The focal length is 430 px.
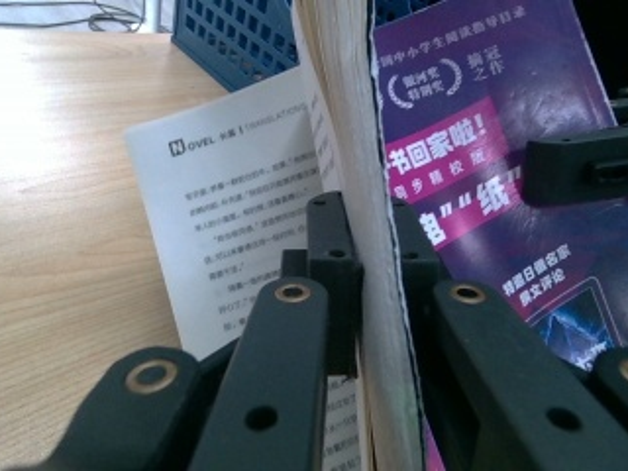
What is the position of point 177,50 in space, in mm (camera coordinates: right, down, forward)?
(-135, -183, 424)

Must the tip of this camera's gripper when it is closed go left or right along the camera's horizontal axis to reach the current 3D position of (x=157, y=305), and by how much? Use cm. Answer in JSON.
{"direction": "left", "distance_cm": 8.1}

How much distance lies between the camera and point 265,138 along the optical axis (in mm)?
163

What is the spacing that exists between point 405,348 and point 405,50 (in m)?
0.12

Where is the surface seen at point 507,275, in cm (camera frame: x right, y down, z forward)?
(7.3, 1.5, 15.8)

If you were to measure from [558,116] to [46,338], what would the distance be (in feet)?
0.72

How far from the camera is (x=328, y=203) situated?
109 millimetres

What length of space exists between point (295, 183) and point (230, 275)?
0.04 m

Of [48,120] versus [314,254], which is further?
[48,120]

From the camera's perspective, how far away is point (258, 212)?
0.16m

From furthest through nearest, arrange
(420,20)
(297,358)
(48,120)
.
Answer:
1. (48,120)
2. (420,20)
3. (297,358)

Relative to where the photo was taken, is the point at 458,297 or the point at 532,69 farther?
the point at 532,69

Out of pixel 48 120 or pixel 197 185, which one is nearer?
pixel 197 185

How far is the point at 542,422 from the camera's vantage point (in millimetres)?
46

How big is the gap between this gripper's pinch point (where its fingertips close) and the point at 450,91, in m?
0.08

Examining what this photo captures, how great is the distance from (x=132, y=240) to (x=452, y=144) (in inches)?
6.51

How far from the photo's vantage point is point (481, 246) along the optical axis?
0.16 metres

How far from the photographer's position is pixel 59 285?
0.19 metres

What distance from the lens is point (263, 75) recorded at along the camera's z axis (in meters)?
0.35

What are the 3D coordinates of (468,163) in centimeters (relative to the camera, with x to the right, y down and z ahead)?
(5.8, -2.7, 15.8)

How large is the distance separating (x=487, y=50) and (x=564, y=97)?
3.5 centimetres

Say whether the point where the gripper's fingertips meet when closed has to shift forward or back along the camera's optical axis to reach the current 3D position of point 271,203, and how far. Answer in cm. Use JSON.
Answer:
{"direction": "forward", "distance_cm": 5.6}

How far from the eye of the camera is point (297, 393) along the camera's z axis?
53 millimetres

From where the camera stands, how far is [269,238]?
163mm

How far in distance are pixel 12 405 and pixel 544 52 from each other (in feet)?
0.77

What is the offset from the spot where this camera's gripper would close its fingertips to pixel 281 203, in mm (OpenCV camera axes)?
(-20, -8, 55)

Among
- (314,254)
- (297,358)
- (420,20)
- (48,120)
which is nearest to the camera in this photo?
(297,358)
